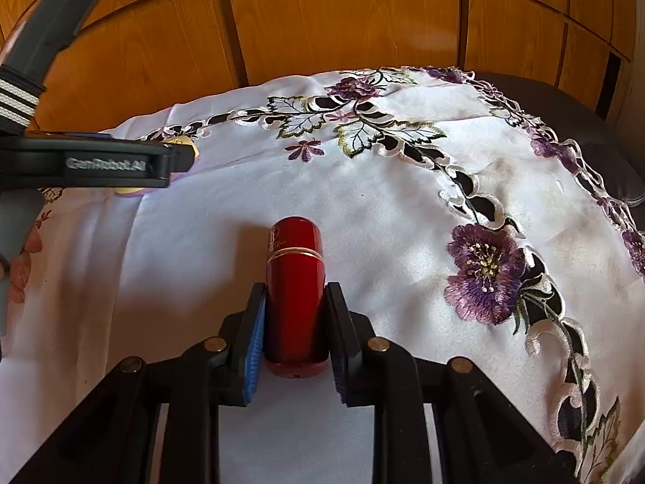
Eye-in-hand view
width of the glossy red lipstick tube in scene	0.8 in
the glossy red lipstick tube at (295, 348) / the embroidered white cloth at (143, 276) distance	4.0 in
